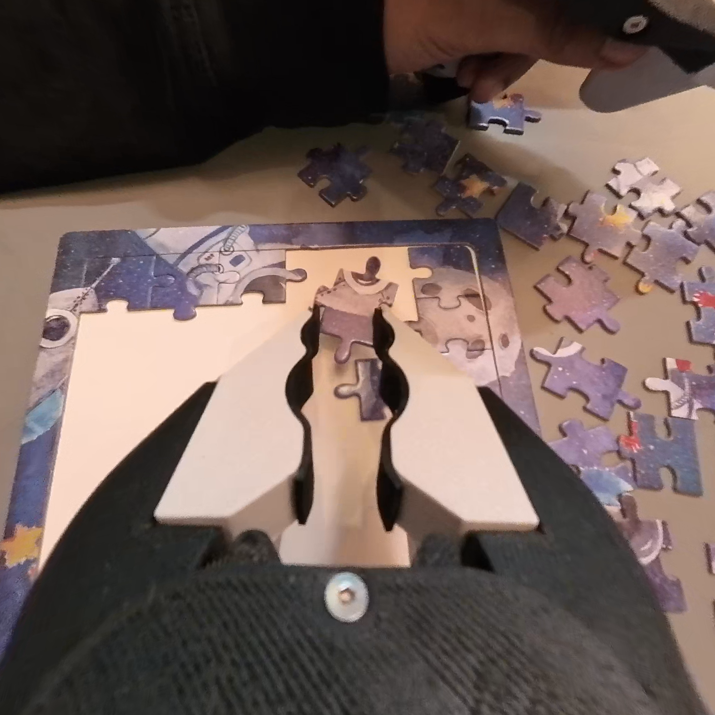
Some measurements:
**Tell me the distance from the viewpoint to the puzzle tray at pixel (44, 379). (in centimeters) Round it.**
16 centimeters or so.

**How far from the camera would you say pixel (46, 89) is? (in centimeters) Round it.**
I'd say 15 centimeters.

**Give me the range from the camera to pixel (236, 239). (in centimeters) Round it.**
Around 18 centimeters.

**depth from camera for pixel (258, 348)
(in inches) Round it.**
Around 4 inches.

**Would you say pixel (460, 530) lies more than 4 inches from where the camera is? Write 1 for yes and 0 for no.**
0

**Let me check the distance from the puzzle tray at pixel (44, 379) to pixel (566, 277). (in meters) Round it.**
roughly 0.24 meters

